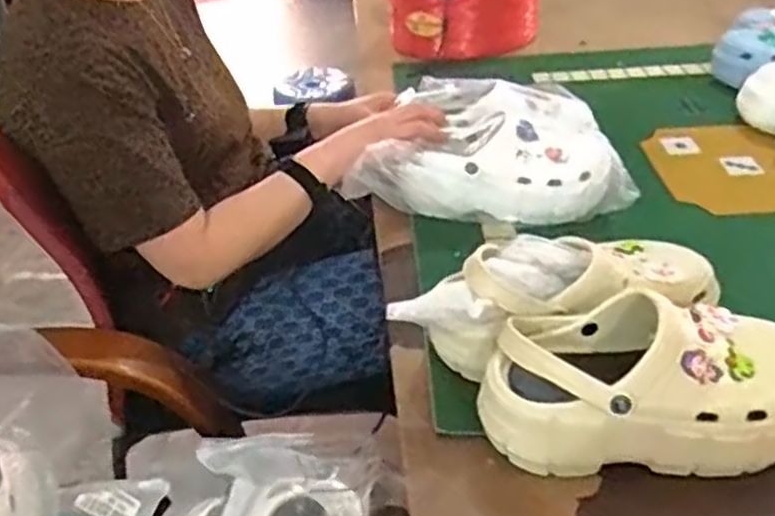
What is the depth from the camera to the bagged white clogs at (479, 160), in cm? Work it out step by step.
Opposite edges: (344, 175), (640, 194)
Actual span parallel to the image plane ~ 37.9 cm
Span in pixels = sqrt((640 - 344)**2 + (194 - 175)**2) = 297 px
Focal length ~ 760 px
Depth = focal length * actual span / span in pixels = 760 * 37.9 / 297 = 97.0 cm
